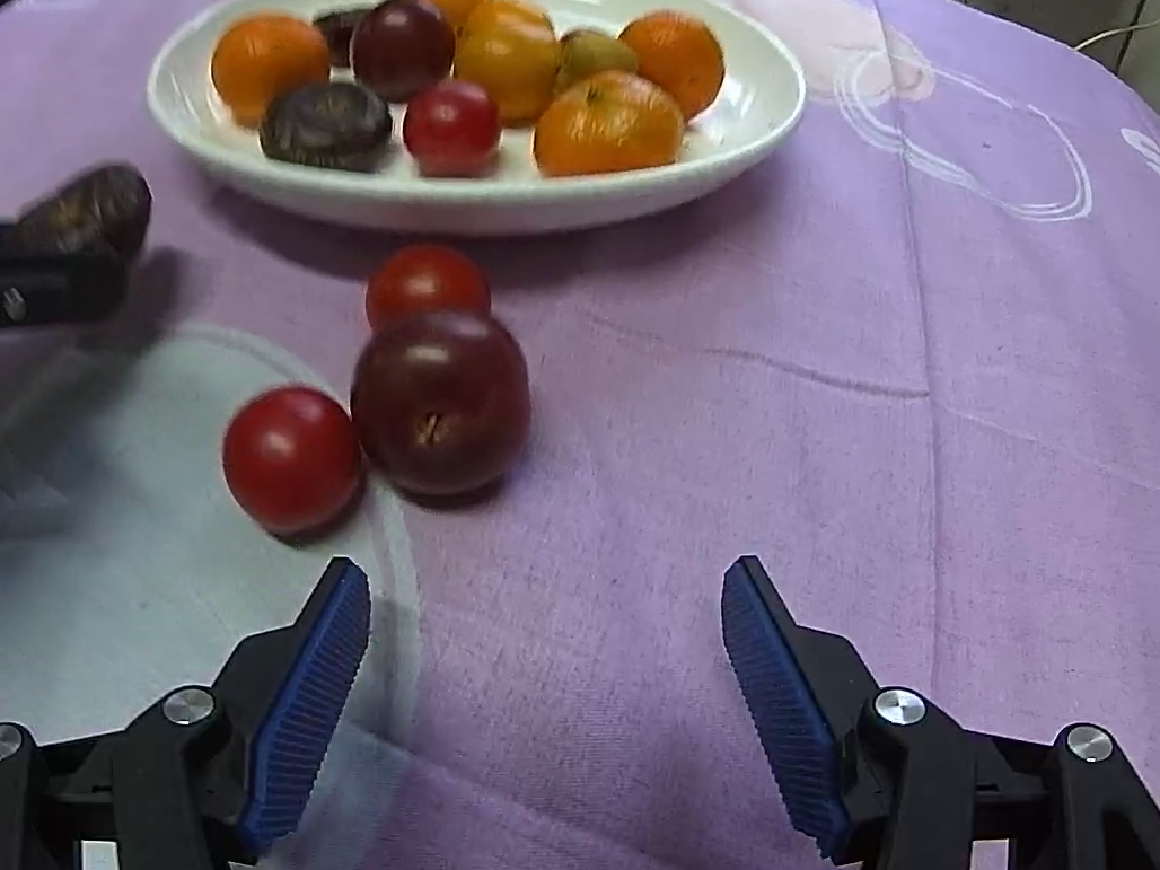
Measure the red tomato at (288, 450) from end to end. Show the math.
Physical size ≈ 3.0 cm
Endpoints: (273, 390), (309, 531)
Apparent size = √((309 − 273)² + (531 − 390)²) = 146 px
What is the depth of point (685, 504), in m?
0.155
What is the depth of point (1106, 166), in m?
0.283
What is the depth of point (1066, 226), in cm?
24.0
